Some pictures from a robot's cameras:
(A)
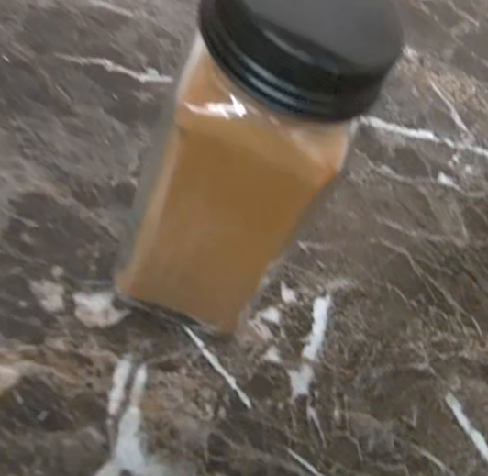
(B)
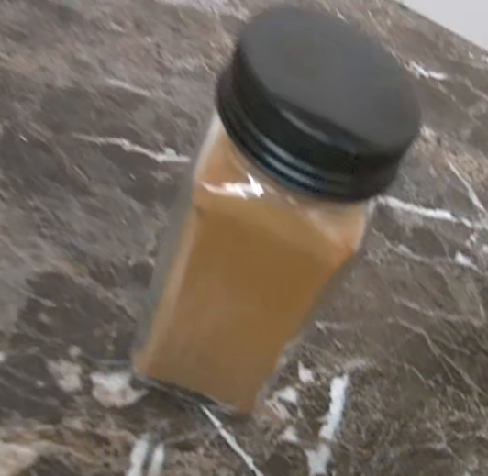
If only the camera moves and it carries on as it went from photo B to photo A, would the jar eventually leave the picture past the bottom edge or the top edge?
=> the top edge
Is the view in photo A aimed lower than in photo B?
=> yes
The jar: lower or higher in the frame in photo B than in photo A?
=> lower
